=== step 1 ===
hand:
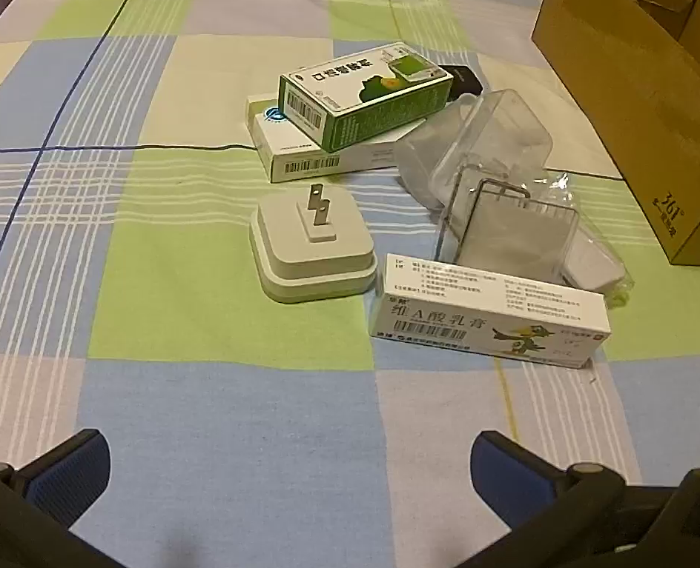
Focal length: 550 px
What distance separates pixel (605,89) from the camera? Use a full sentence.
From the lens, pixel (605,89) is about 0.440 m away.

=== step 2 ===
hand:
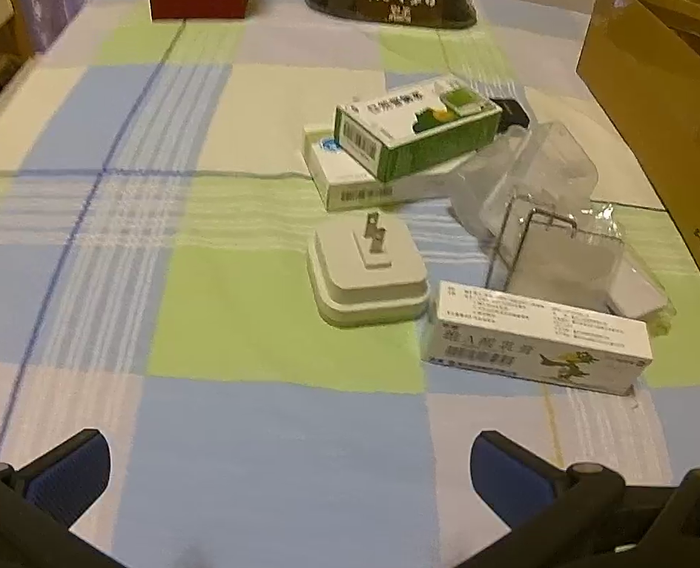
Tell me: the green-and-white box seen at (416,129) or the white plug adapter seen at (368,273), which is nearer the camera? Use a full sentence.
Comparing the green-and-white box seen at (416,129) and the white plug adapter seen at (368,273), the smaller distance from the camera belongs to the white plug adapter.

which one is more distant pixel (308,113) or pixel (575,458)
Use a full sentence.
Of pixel (308,113) and pixel (575,458), the camera is farther from pixel (308,113).

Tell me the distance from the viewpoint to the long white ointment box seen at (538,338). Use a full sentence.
The distance between the lens and the long white ointment box seen at (538,338) is 0.268 m.

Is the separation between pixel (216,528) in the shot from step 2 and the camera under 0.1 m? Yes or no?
no

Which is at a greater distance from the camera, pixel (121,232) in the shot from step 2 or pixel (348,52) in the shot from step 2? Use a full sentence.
Of the pair pixel (121,232) in the shot from step 2 and pixel (348,52) in the shot from step 2, the one farther out is pixel (348,52) in the shot from step 2.

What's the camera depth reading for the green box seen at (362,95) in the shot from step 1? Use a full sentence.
The z-distance from the camera to the green box seen at (362,95) in the shot from step 1 is 0.337 m.

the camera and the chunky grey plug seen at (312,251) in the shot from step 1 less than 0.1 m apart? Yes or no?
no

